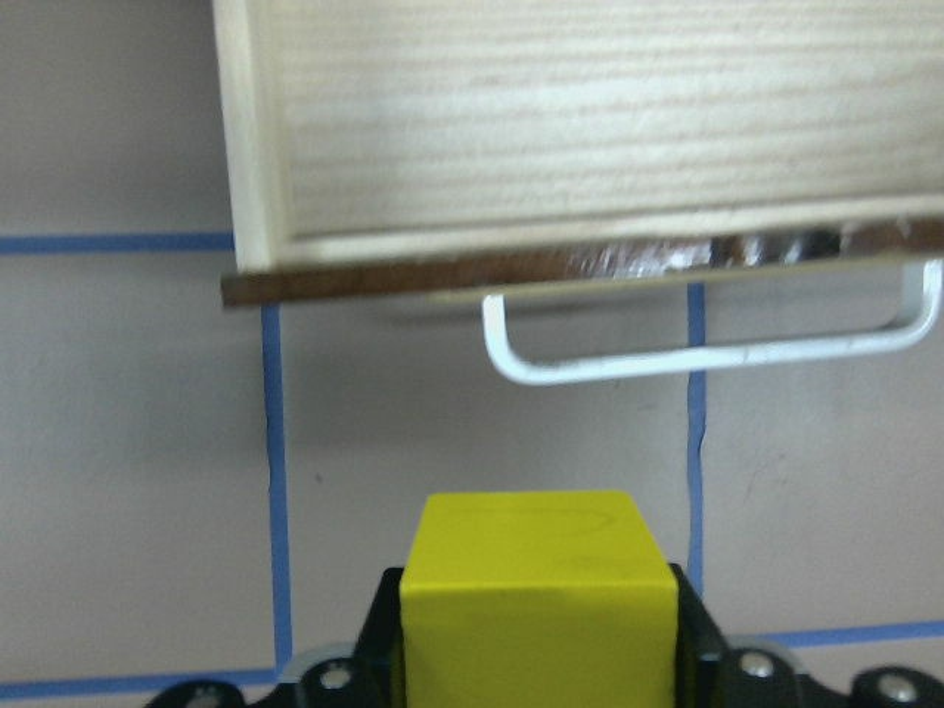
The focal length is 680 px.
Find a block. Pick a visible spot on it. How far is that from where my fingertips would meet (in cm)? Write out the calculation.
Where the fingertips would meet: at (528, 601), depth: about 16.0 cm
Block: at (539, 596), depth: about 12.5 cm
Ahead = object depth - fingertip depth = 12.5 - 16.0 = -3.5 cm
Right of the fingertips: about -0.1 cm
Down from the fingertips: about -1.4 cm
Distance = sqrt(ahead^2 + right^2 + down^2) = sqrt((-3.5)^2 + (-0.1)^2 + (-1.4)^2) = 3.8 cm
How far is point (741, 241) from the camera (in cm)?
24.2
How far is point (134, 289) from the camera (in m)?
0.38
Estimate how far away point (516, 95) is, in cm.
26.8
